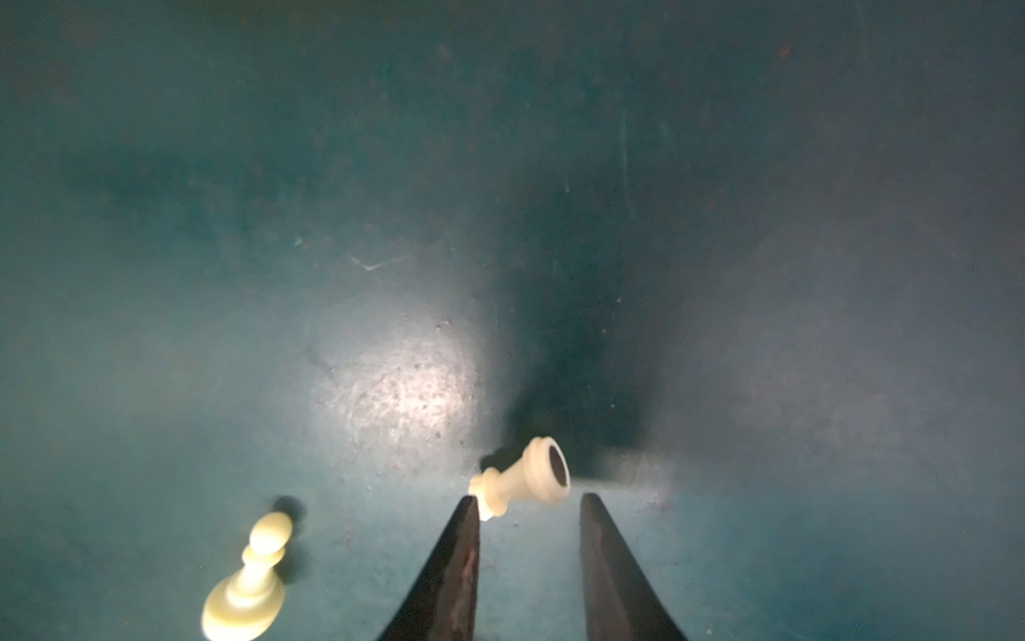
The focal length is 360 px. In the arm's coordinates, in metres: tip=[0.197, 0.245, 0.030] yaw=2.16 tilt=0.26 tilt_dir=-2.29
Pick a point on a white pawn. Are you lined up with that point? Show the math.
White pawn: pixel (247, 597)
Going straight down, the gripper lands at: (523, 498)
Error right in the image ≈ -0.088 m
Error up in the image ≈ -0.038 m
Image right, in the arm's axes = (cos(yaw), sin(yaw)) = (cos(2.16), sin(2.16)) = (-0.556, 0.831)
Image up, in the arm's axes = (-sin(yaw), cos(yaw)) = (-0.831, -0.556)
Move = error right · image right + error up · image up = -0.088 · (-0.556, 0.831) + (-0.038) · (-0.831, -0.556) = (0.081, -0.052) m
Target = tip + move = (0.197, 0.245) + (0.081, -0.052) = (0.278, 0.193) m
Distance to move = √(0.081² + (-0.052)²) = 0.096 m
Lined up (within 0.02 m)? 0.096 ≥ 0.02, so no
